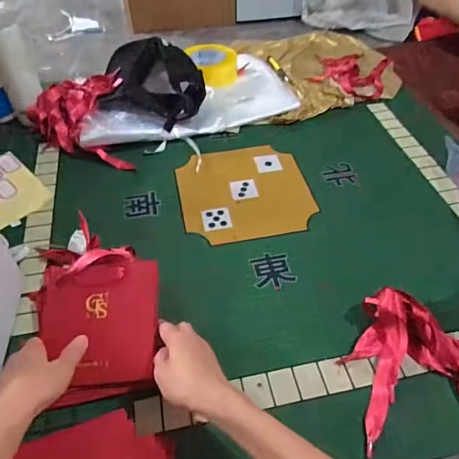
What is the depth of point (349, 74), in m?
0.921
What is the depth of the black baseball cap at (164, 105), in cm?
79.3
